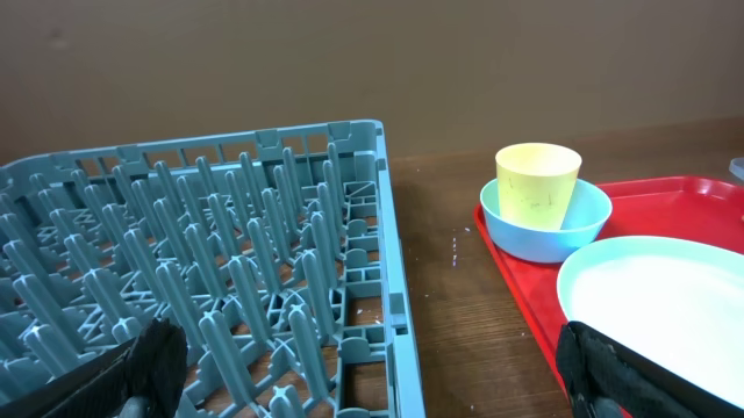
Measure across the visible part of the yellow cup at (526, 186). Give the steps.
True size ≈ 6.5 cm
Opposite edges: (498, 186), (573, 186)
Apparent size = 573 - 498 = 75 px
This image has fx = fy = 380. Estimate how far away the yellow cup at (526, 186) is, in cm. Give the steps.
Depth = focal length · true size / apparent size = 380 · 6.5 / 75 = 32.9 cm
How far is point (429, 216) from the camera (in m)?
0.459
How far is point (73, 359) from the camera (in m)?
0.237
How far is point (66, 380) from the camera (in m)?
0.065
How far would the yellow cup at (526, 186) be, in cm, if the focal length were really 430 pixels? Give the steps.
Depth = focal length · true size / apparent size = 430 · 6.5 / 75 = 37.3 cm
